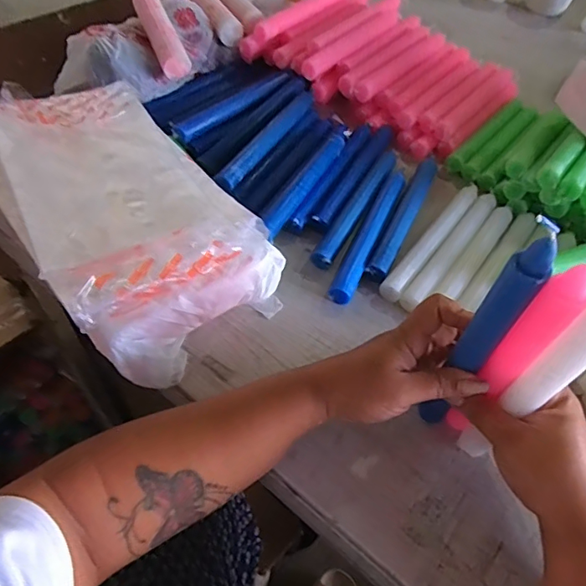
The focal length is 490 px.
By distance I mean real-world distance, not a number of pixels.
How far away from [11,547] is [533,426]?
0.312 metres

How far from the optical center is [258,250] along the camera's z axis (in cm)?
43.7

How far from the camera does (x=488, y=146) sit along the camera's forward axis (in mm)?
622

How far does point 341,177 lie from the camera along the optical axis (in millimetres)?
562

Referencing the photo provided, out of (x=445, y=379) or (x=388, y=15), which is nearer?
(x=445, y=379)

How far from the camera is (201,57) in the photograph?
2.117 ft

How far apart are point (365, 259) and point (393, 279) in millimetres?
35

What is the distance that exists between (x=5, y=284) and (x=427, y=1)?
848 millimetres

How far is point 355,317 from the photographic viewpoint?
1.533 feet

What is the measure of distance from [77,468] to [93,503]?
0.026 m

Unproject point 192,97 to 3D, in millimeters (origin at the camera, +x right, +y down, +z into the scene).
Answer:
(-127, -248, 629)

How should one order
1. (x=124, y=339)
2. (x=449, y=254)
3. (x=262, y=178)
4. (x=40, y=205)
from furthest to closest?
1. (x=262, y=178)
2. (x=449, y=254)
3. (x=40, y=205)
4. (x=124, y=339)

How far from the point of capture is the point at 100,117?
0.522 metres

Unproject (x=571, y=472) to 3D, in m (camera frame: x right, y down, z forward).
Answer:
(0.172, 0.111, 0.299)

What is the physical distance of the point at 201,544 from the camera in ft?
1.675

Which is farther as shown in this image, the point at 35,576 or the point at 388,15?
the point at 388,15

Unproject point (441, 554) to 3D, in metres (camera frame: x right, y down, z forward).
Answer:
(0.108, 0.190, 0.349)

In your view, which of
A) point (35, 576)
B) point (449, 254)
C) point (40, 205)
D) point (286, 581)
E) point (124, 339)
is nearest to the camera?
point (35, 576)

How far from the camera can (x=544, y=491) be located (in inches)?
11.96

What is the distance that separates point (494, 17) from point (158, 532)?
99.5cm

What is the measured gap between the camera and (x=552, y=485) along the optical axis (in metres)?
0.302

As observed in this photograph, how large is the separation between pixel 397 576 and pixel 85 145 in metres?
0.479
